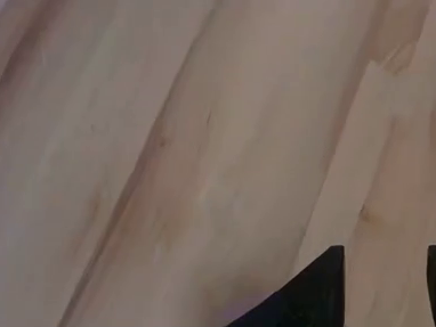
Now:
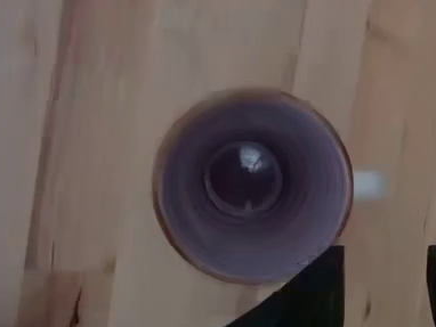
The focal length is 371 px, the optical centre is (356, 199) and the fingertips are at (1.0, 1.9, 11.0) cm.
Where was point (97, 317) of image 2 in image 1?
out of view
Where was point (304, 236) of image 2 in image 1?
out of view
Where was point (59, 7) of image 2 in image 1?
[127, 177]
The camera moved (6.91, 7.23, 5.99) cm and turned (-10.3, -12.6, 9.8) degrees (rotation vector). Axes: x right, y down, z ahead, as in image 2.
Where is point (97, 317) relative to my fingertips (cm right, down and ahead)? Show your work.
Same point in image 1: out of view, so can't triangulate
Estimated depth ≈ 23.4 cm
Right of the camera ≈ -16.6 cm
Down from the camera ≈ 7.5 cm
From the fingertips = (right, down, depth) − fingertips = (-16.6, 7.5, 23.4) − (1.0, 1.9, 11.0) = (-17.6, 5.6, 12.4) cm
Would the fingertips close on that exact spot? no
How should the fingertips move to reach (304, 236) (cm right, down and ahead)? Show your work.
Same point in image 1: out of view, so can't triangulate
Estimated depth ≈ 17.0 cm
Right of the camera = (x − centre x) × depth / focal length = (304 − 356) × 17.0 / 371 = -2.4 cm
Down from the camera = (y − centre y) × depth / focal length = (236 − 199) × 17.0 / 371 = 1.7 cm
From the fingertips = (right, down, depth) − fingertips = (-2.4, 1.7, 17.0) − (1.0, 1.9, 11.0) = (-3.4, -0.2, 6.0) cm
Would the fingertips close on that exact spot? no
